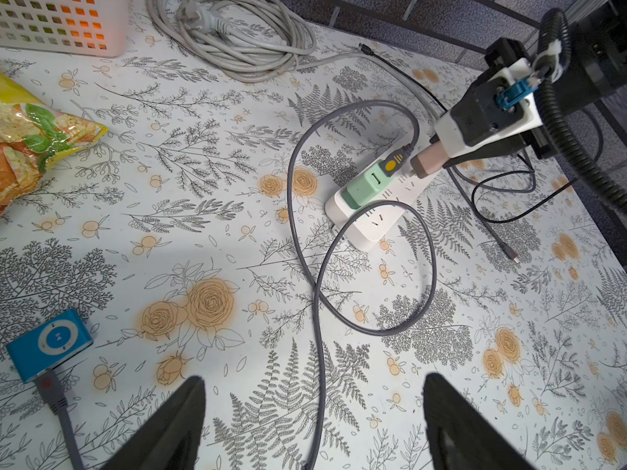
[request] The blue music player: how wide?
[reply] 2.9cm
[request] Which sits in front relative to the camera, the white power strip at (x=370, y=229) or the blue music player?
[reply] The blue music player
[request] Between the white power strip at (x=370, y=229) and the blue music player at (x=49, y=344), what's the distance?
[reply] 29.0cm
